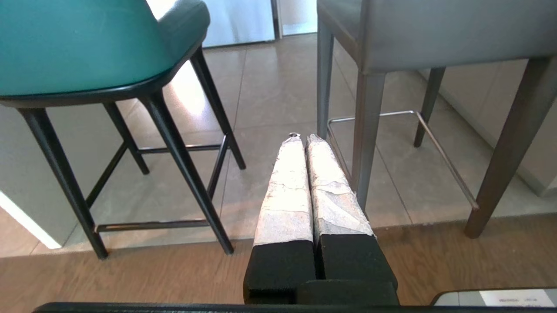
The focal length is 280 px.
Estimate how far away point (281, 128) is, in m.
1.312
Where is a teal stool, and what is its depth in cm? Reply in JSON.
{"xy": [82, 44], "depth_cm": 42.0}
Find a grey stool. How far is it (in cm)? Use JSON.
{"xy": [435, 30], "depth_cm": 44.0}
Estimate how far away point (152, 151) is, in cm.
104.5
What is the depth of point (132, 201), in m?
1.039
